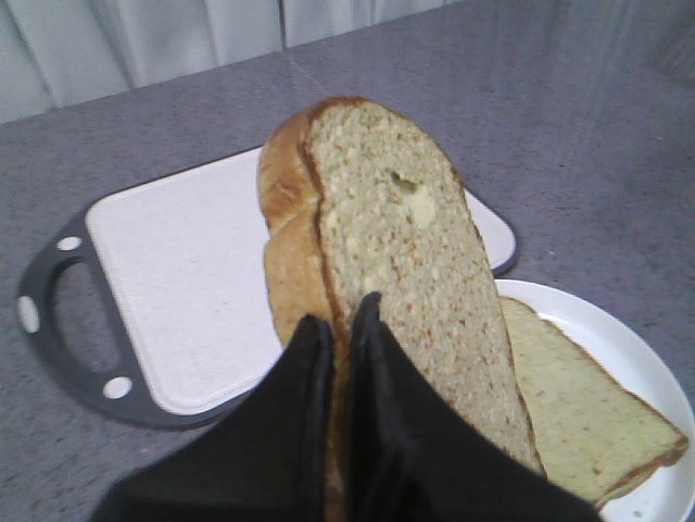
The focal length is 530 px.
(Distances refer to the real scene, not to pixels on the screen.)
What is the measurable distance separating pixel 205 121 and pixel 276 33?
0.18 meters

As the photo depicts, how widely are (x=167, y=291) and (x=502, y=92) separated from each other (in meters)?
0.43

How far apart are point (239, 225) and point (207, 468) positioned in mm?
393

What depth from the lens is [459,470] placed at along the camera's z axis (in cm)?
6.5

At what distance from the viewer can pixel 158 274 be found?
1.340ft

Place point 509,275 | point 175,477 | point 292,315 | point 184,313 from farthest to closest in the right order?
point 509,275, point 184,313, point 292,315, point 175,477

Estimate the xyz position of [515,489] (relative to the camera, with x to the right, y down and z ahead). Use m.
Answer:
(0.019, 0.029, 0.062)

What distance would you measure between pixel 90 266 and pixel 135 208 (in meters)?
0.07

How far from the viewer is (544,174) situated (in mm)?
506

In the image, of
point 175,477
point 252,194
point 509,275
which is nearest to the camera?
point 175,477

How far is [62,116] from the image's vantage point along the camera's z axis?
1.886 ft

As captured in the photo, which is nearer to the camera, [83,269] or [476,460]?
[476,460]

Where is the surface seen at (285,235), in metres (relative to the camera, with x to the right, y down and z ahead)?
(-0.016, 0.000, 0.134)

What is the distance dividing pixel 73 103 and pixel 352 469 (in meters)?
0.61

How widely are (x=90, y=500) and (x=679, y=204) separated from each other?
50.1 centimetres

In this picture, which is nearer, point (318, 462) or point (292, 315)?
point (318, 462)

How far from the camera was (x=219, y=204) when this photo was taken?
0.47m

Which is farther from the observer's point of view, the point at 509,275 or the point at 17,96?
the point at 17,96

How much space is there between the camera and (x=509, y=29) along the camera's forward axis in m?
0.73

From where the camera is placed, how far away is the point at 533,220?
461 millimetres

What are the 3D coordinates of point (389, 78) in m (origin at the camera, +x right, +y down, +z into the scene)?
(0.049, -0.188, 0.637)

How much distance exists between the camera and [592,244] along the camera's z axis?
440 millimetres

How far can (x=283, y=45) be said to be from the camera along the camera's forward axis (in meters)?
0.69
